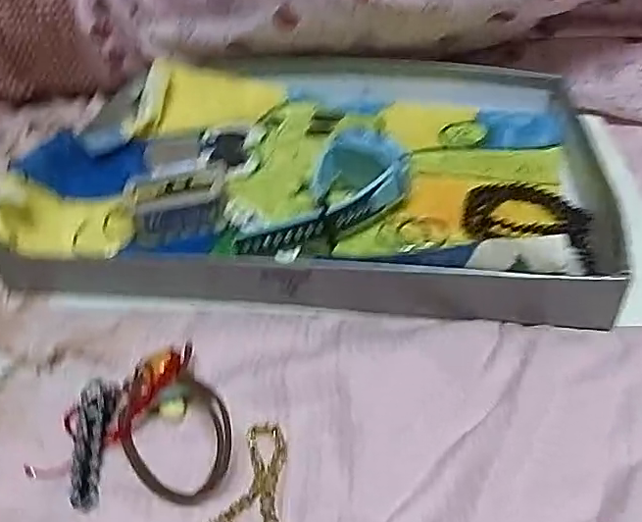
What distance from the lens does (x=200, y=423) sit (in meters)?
0.244

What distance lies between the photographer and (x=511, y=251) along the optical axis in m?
0.252

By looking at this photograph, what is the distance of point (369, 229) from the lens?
342mm

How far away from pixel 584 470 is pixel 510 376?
5.6 cm

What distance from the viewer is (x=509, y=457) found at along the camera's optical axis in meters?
0.218

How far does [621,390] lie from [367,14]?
0.316 metres

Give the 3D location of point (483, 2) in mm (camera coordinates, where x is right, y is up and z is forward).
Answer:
(116, 191, 399)

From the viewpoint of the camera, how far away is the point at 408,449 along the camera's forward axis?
226 millimetres

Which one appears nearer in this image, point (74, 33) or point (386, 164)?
point (386, 164)

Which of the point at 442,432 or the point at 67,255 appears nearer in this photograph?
the point at 442,432

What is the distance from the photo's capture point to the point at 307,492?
215 millimetres

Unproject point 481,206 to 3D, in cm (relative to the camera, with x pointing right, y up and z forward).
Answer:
(9.6, 3.4, 35.4)

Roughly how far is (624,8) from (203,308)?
0.424 metres

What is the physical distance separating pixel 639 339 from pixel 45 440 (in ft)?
0.925

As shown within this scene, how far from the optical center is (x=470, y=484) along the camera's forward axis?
8.28 inches

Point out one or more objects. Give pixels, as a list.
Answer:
- gold chain (264, 501)

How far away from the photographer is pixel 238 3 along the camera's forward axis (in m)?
0.441

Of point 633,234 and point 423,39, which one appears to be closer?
point 633,234
